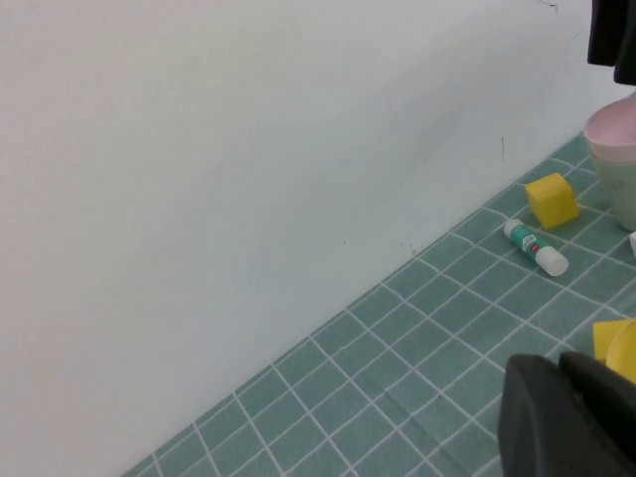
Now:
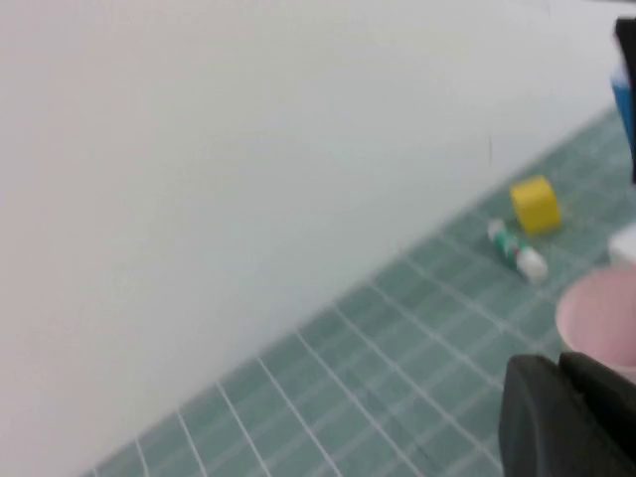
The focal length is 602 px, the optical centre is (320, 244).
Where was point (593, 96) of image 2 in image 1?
[606, 89]
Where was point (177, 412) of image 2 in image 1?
[193, 424]
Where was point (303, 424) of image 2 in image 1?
[321, 430]
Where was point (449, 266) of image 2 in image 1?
[465, 265]
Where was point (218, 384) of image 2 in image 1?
[234, 391]
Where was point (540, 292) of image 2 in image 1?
[560, 288]
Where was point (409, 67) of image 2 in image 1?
[418, 64]
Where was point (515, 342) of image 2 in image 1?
[537, 339]
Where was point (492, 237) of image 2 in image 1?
[508, 233]
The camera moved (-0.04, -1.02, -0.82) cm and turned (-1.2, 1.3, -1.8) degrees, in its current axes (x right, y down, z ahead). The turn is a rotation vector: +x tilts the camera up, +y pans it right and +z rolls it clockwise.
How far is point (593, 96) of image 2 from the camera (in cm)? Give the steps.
In image 1: (606, 89)
Lens distortion: small
Corrected for the turn = (606, 89) rotated by (1.2, -1.3, 1.8) degrees = (596, 86)
Shift in y = 86 - 96 = -10 px
Pixels from centre = 86 - 244 = -158 px
Depth = (focal length * move down - pixels from centre * move ahead) / shift = (602 * (-1.02) - (-158) * (-0.82)) / (-10) = (-614.04 - 129.56) / (-10) = -743.6 / (-10) = 74.4 cm
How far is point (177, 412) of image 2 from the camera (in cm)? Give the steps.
In image 1: (193, 424)
Lens distortion: small
Corrected for the turn = (193, 424) rotated by (1.2, -1.3, 1.8) degrees = (174, 407)
Shift in y = 407 - 412 = -5 px, too small to triangulate
Depth by eye ~ 65.4 cm
